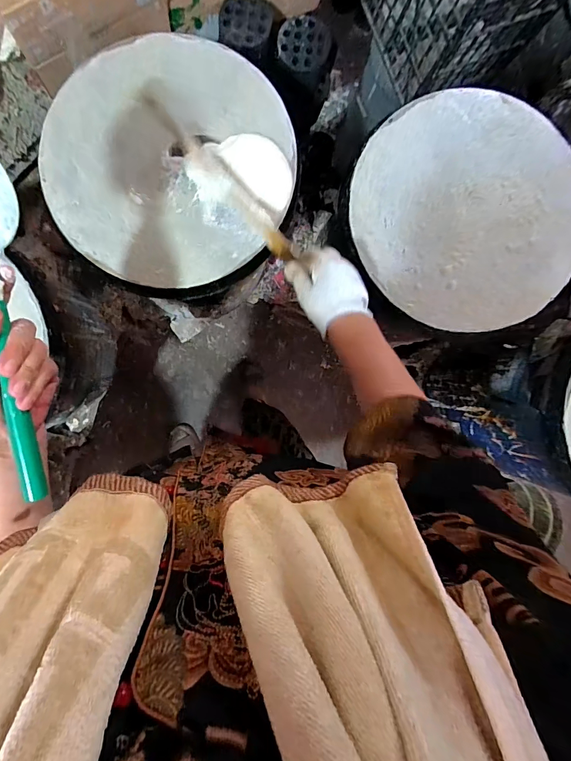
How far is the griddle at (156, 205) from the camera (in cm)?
52.7
